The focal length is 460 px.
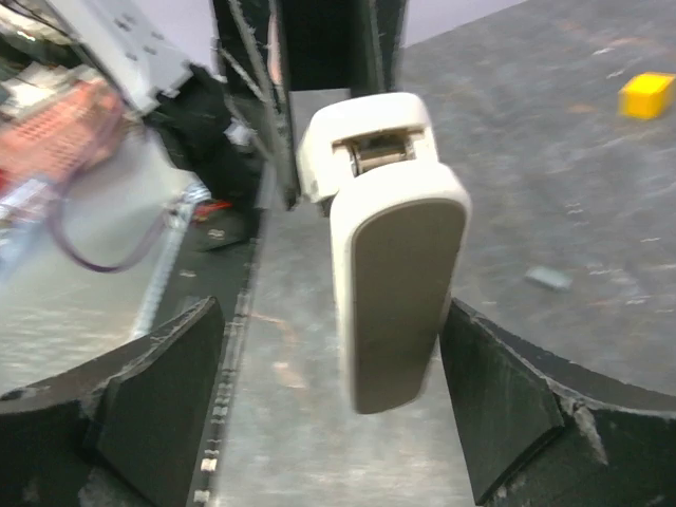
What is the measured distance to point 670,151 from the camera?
356 mm

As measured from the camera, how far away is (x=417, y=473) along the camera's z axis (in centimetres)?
27.5

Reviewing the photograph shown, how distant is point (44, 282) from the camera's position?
0.611 meters

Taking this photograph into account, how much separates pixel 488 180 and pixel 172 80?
314mm

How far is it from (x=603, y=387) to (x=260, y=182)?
51.4 cm

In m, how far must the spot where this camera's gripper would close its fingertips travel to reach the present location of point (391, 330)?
0.036

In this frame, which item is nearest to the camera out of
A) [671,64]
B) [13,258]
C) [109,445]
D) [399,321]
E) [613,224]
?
[109,445]

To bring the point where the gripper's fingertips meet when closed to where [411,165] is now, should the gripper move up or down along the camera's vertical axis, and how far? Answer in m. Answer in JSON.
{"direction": "up", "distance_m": 0.035}

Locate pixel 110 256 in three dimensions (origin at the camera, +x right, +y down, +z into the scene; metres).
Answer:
(-0.296, 0.003, 0.590)

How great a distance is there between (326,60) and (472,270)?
0.217 m

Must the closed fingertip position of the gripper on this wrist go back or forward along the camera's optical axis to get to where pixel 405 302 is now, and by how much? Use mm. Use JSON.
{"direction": "back", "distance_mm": 38}

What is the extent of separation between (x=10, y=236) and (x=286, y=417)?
669 mm

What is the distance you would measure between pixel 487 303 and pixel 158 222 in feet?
1.446

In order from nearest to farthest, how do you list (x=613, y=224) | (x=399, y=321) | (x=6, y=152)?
(x=399, y=321), (x=613, y=224), (x=6, y=152)

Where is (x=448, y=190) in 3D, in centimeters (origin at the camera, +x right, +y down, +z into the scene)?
(2.2, -1.2, 9.0)

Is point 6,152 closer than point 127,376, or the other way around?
point 127,376

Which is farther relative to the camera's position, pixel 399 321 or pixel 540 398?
pixel 399 321

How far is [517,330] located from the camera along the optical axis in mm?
311

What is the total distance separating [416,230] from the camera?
0.095 meters

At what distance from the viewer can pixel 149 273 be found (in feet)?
1.726

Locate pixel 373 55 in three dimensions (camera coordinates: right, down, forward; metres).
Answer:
(0.012, -0.066, 0.153)

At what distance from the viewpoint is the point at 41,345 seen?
1.697ft

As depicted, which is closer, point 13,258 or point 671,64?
point 671,64

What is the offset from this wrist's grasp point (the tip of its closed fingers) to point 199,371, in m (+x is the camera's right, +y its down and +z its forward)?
(-0.034, 0.014, -0.027)

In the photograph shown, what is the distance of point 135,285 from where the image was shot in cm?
51.9

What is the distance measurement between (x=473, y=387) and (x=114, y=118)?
90.5 centimetres

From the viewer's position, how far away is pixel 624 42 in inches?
18.36
